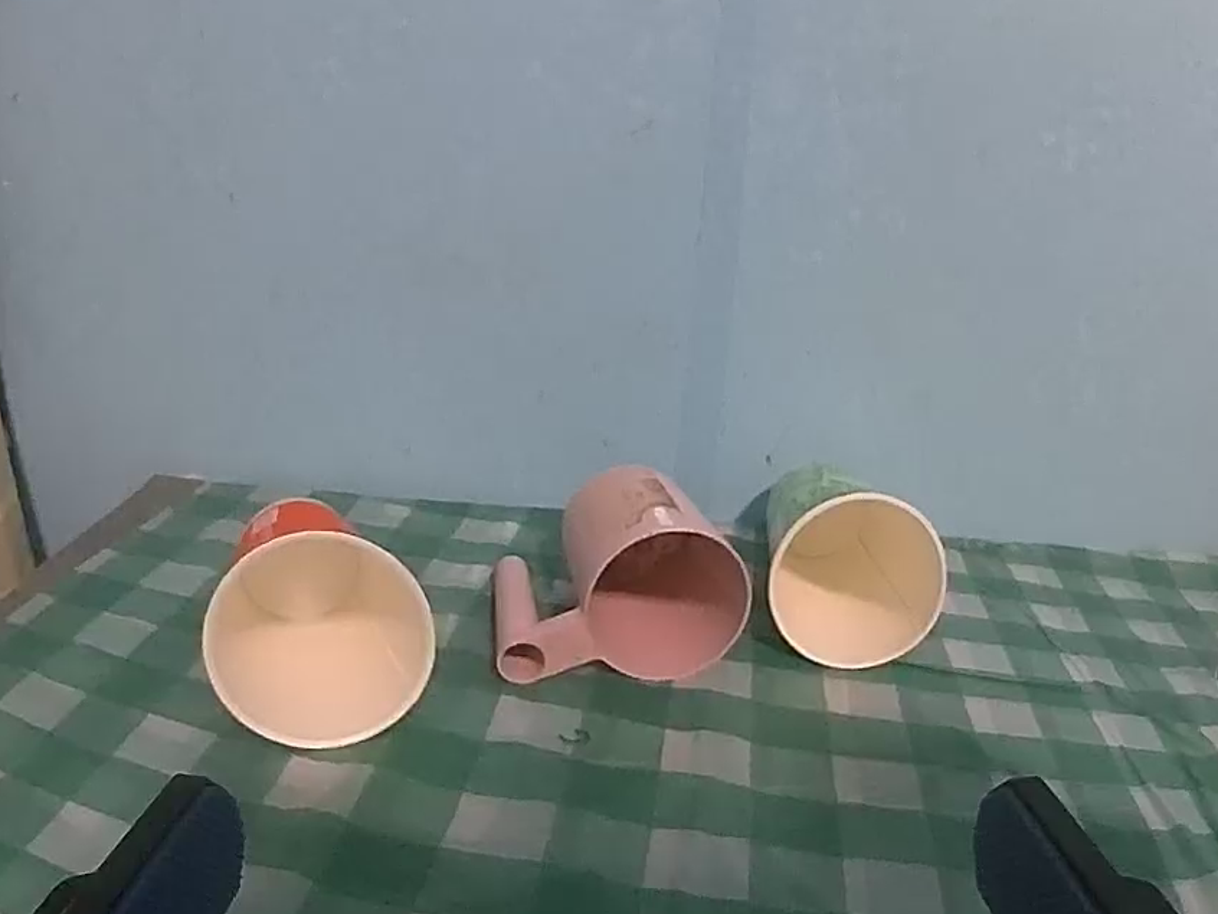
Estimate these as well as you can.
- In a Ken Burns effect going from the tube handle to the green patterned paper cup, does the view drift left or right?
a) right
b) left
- a) right
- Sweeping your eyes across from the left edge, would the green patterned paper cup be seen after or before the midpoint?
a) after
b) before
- a) after
